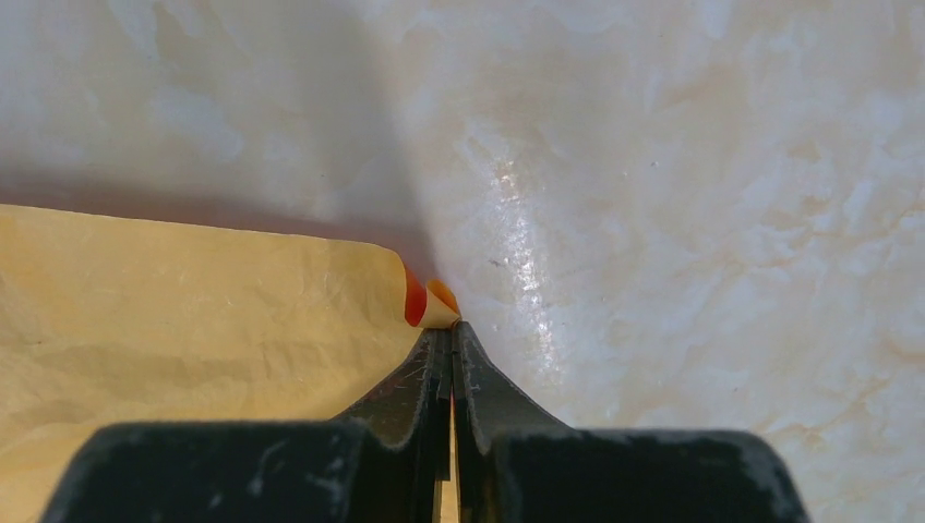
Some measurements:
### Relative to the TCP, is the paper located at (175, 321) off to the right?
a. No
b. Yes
a

